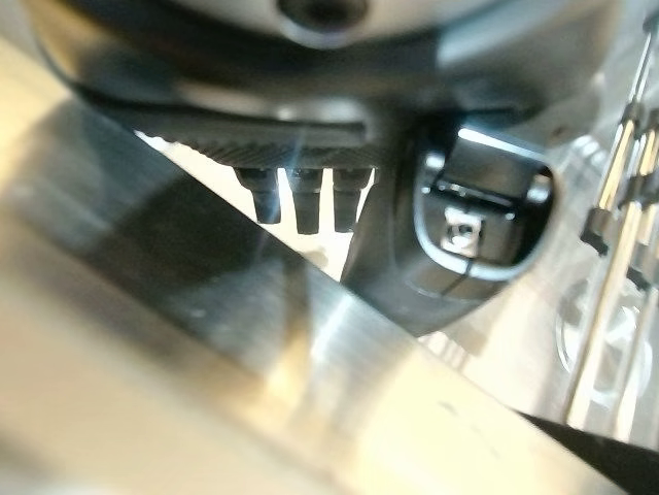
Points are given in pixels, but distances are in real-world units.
What is the Euclidean distance between the point at (551, 95) and the point at (45, 234)?
Answer:
10.6 cm
Which is the far one, the point at (350, 371) or the point at (25, 393)?
Answer:
the point at (350, 371)
what is distance of the point at (138, 348) to the camera
Answer:
7.1 cm
